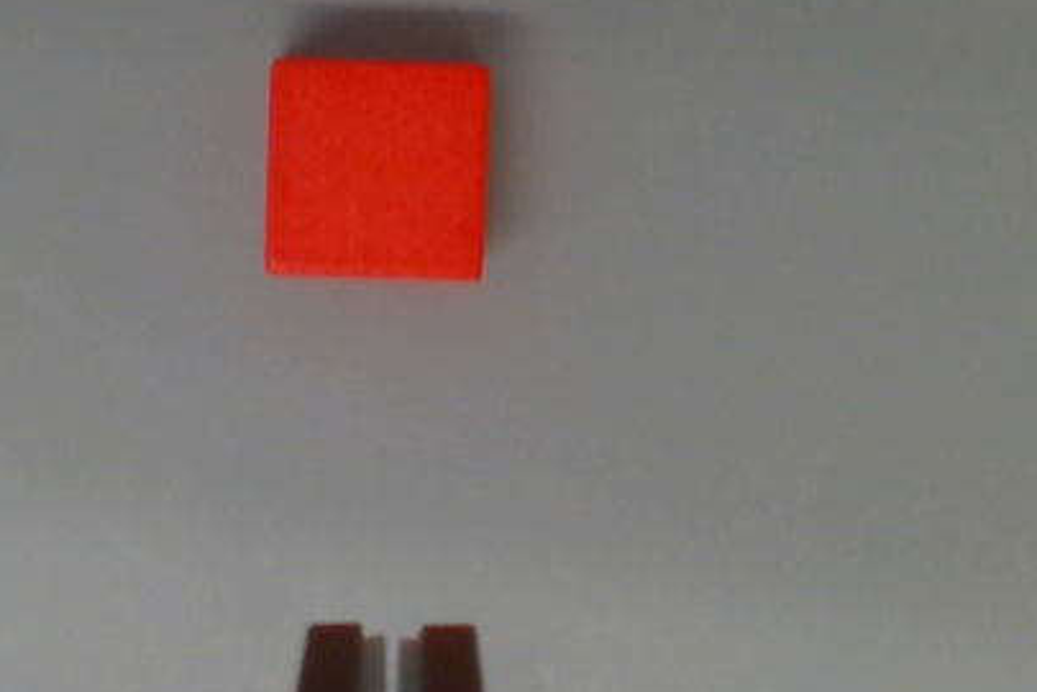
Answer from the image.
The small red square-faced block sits 31.6 cm from the camera.
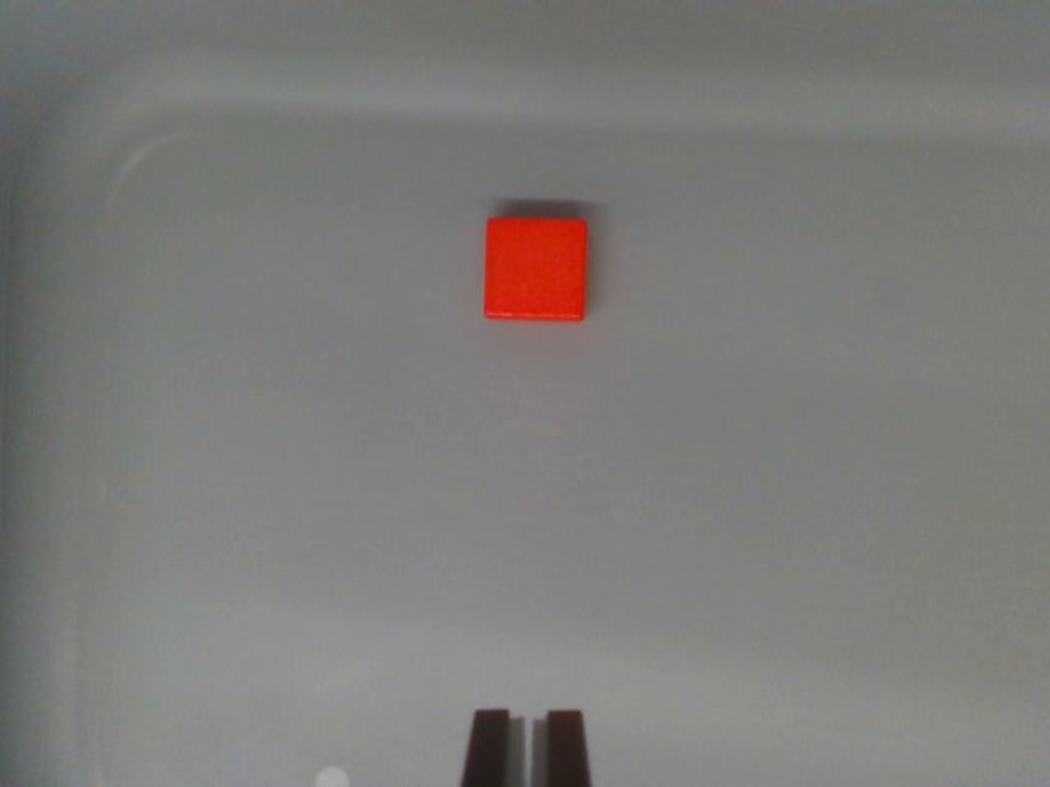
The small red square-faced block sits 43.9 cm from the camera.
